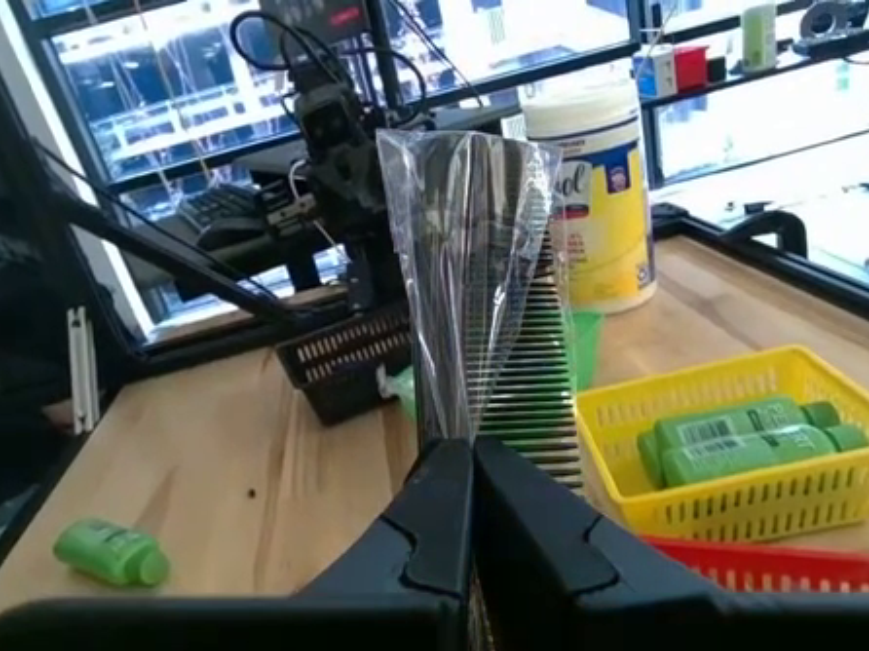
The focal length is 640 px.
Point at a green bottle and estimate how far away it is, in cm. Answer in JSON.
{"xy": [104, 548], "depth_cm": 44.4}
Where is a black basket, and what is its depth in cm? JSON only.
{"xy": [330, 351], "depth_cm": 66.5}
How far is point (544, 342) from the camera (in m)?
0.121
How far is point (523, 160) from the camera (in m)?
0.127
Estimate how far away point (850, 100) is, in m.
3.660
